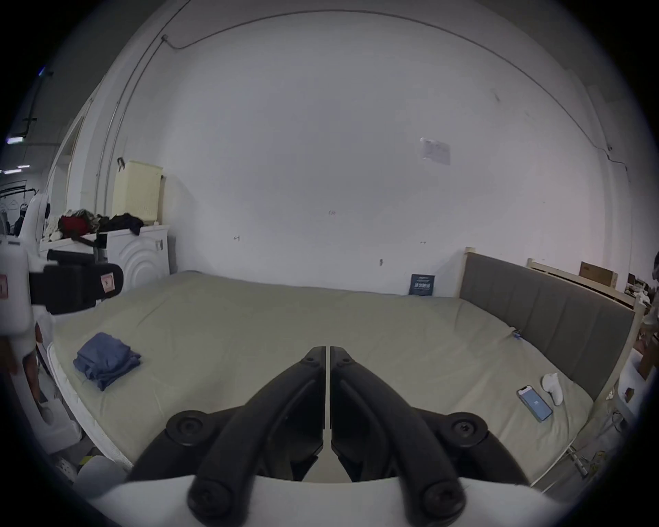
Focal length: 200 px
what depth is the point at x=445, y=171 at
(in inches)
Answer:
41.9 inches.
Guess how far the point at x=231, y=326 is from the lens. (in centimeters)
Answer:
61.9 centimeters.
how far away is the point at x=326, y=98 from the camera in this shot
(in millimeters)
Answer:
1014 millimeters.
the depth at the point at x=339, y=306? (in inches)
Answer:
35.7 inches.
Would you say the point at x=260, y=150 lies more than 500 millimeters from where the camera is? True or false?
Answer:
True.
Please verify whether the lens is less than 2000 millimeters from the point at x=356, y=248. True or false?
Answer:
True.
